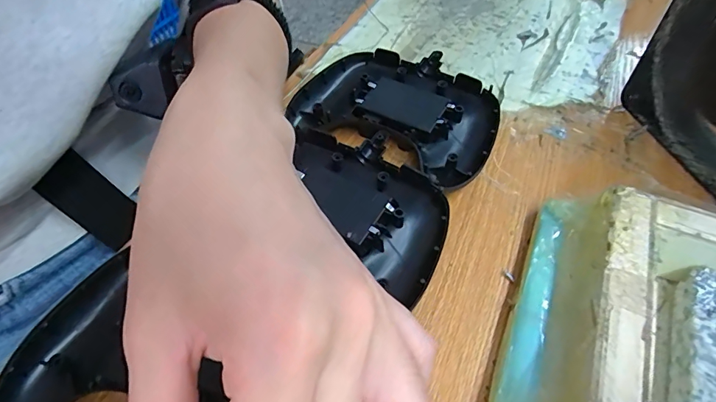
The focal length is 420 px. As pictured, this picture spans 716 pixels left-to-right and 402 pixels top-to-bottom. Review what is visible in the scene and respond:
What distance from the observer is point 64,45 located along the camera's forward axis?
20.4 centimetres

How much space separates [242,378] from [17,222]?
240mm

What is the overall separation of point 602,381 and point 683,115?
0.203m

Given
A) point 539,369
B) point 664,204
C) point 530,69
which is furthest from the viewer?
point 530,69

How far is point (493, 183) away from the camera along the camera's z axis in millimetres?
244

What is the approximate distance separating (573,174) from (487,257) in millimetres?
83

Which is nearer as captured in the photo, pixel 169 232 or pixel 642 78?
pixel 169 232

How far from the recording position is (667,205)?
7.16 inches

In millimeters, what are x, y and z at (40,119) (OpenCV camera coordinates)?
(-156, -40, 206)

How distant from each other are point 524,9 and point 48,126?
1.178 ft

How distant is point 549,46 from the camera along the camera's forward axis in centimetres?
33.3

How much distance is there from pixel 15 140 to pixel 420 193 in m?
0.201

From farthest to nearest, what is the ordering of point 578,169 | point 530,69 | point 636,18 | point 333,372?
point 636,18
point 530,69
point 578,169
point 333,372

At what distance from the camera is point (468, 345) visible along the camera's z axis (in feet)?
0.609

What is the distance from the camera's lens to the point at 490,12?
1.197 feet

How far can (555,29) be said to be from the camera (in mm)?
355

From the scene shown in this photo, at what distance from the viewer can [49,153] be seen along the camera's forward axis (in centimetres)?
21.4

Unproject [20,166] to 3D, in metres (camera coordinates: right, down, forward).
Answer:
(-0.165, -0.017, 0.205)

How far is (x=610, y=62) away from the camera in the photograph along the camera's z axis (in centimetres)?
32.0

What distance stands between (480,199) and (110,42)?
0.708 feet

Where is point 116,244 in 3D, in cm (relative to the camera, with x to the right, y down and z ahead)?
(-15.9, 2.9, 27.7)

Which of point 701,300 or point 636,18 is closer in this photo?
point 701,300

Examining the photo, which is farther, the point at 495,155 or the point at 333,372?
the point at 495,155
